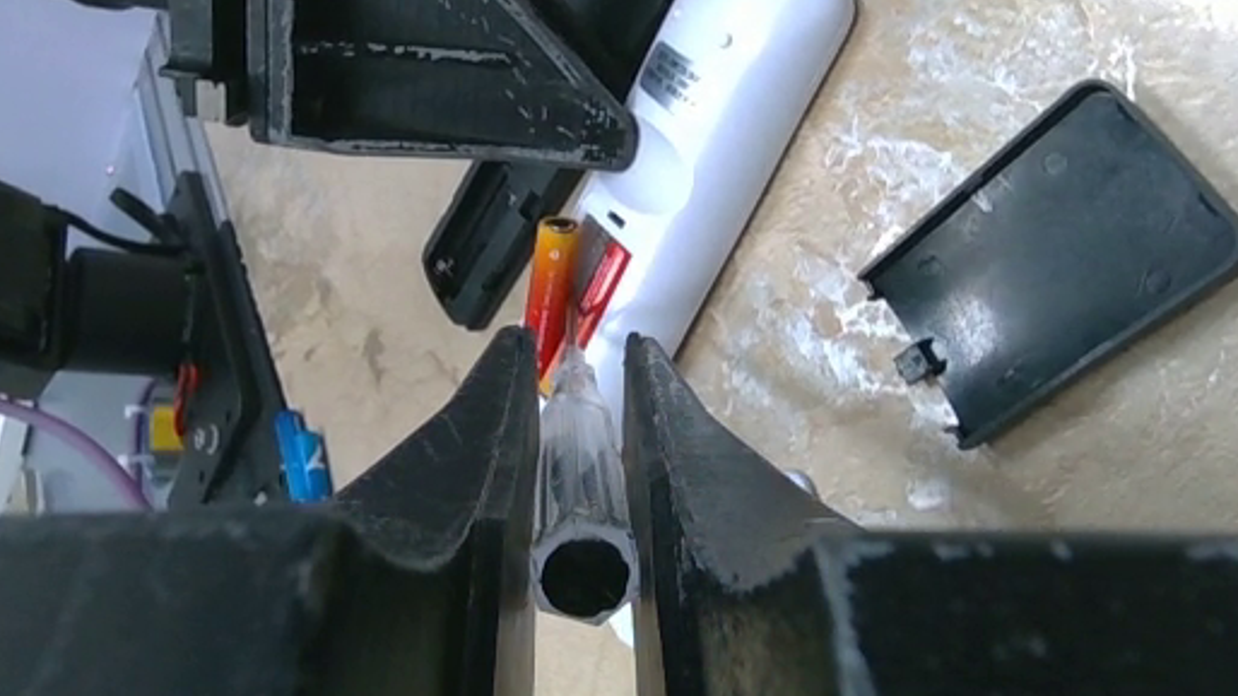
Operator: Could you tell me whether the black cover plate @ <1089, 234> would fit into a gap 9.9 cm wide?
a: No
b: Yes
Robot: b: Yes
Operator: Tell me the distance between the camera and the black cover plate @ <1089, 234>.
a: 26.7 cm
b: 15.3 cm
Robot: b: 15.3 cm
